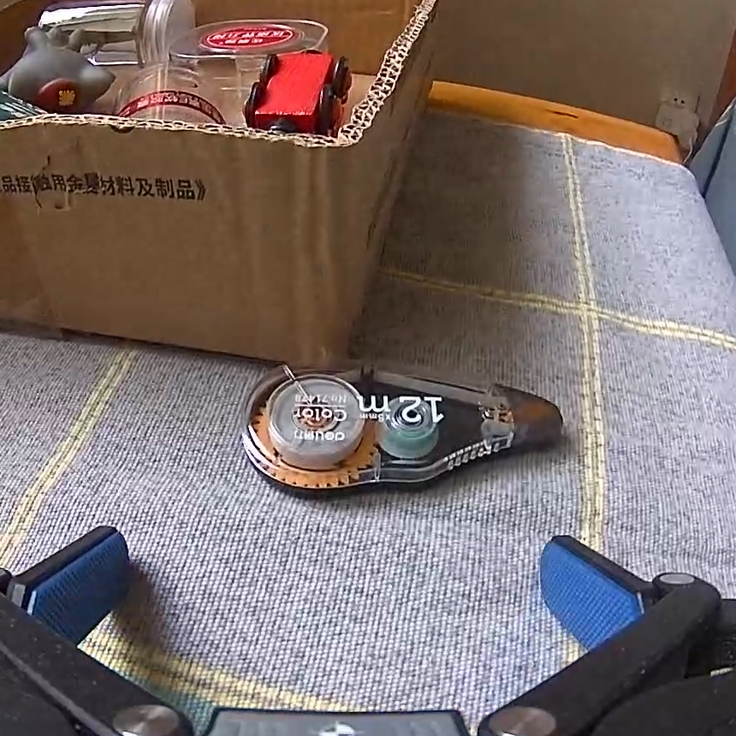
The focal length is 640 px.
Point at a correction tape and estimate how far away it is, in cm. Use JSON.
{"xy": [317, 430], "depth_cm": 16.7}
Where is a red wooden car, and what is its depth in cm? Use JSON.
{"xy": [298, 94], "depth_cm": 19.2}
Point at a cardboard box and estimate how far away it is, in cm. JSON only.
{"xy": [240, 241], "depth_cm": 15.9}
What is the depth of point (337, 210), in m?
0.150
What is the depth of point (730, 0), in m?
0.884
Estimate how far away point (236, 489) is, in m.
0.167
